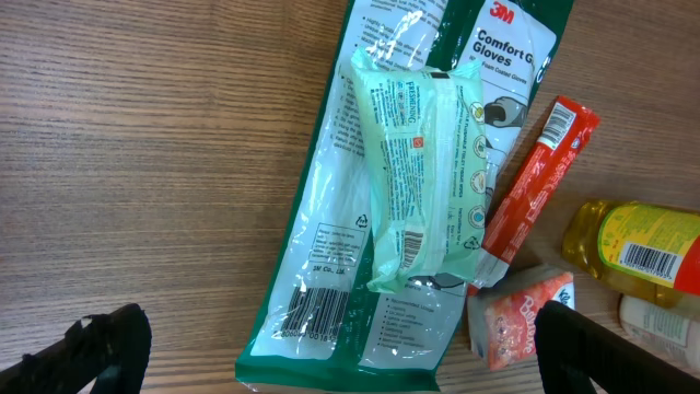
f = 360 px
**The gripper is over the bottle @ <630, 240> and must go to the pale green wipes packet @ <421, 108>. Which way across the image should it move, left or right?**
left

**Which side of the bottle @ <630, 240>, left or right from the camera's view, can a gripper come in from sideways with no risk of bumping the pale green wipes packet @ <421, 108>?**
right

